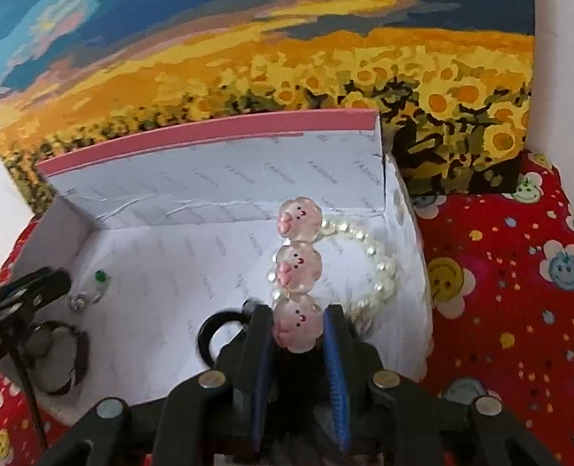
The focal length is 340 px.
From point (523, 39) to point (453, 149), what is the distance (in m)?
0.092

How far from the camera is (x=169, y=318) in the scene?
211mm

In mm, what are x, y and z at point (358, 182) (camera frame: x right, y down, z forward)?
(44, -31, 205)

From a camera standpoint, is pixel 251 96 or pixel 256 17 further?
pixel 251 96

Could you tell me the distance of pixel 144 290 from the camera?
0.231 metres

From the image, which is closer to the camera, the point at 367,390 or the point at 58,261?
the point at 367,390

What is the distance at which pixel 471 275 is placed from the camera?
18.2cm

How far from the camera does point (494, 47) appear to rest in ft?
0.502

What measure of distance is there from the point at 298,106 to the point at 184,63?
0.081m

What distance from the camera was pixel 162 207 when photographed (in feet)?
0.857

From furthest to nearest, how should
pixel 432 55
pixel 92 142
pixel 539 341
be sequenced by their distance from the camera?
pixel 92 142
pixel 432 55
pixel 539 341

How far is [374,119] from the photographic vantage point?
0.161 m

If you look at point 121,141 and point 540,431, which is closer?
point 540,431

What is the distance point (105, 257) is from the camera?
267 mm

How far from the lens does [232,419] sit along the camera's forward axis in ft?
0.219

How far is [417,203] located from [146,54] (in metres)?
0.217

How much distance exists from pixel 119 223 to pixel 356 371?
27.2cm

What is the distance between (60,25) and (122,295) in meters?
0.215

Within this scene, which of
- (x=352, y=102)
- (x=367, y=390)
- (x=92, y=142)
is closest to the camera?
(x=367, y=390)

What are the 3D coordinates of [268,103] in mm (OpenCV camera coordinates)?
(-12, -84, 209)

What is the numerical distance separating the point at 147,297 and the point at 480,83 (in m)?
0.265

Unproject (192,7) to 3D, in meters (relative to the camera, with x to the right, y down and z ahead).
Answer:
(-0.059, -0.137, 0.169)

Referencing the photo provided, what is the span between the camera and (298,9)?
16.4 cm
